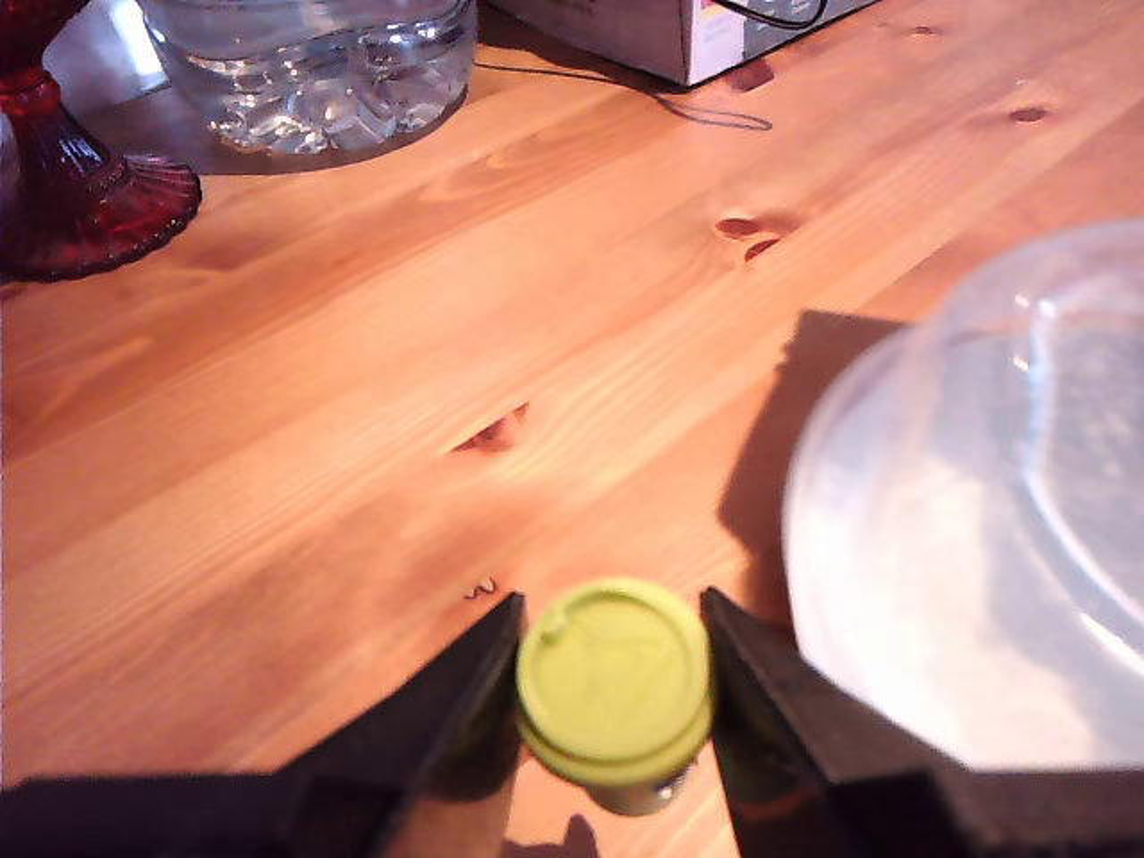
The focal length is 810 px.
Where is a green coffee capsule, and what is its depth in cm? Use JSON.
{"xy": [617, 687], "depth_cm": 10.8}
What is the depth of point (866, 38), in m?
0.446
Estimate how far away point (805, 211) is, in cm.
33.9
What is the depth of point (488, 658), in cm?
10.6
